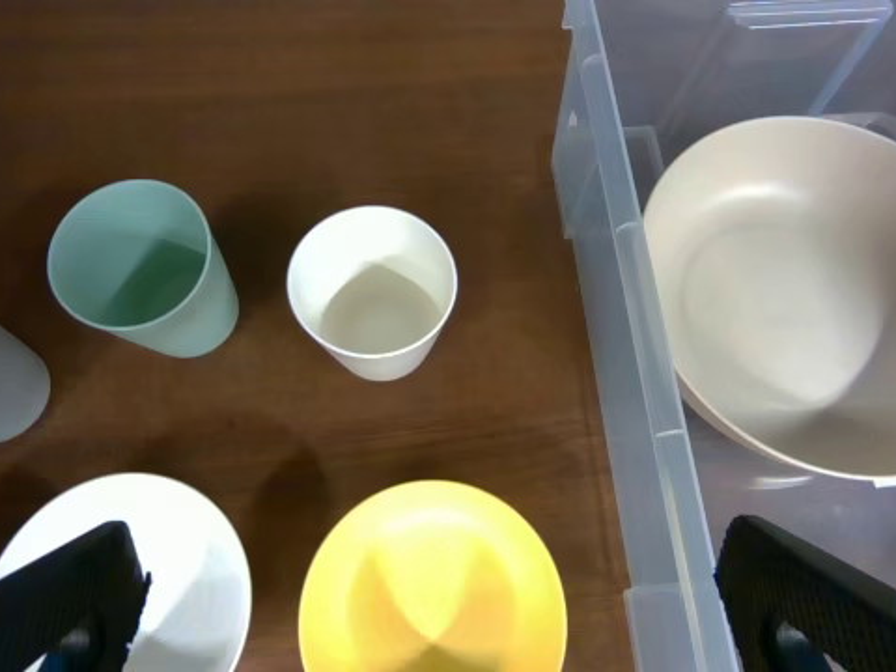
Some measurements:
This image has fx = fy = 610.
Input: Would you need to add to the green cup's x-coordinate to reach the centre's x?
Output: yes
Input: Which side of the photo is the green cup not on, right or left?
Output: right
